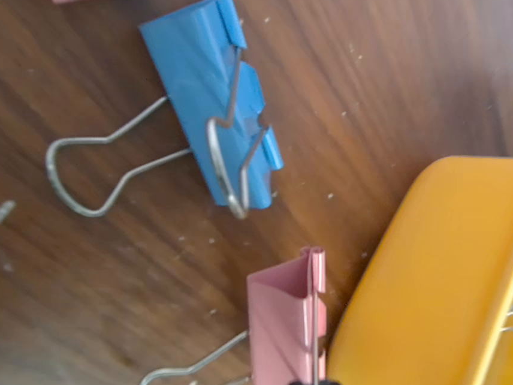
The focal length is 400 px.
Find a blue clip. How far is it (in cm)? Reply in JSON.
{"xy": [196, 41], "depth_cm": 9.7}
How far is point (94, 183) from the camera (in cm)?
10.2
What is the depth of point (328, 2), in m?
0.151
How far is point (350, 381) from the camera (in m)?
0.153
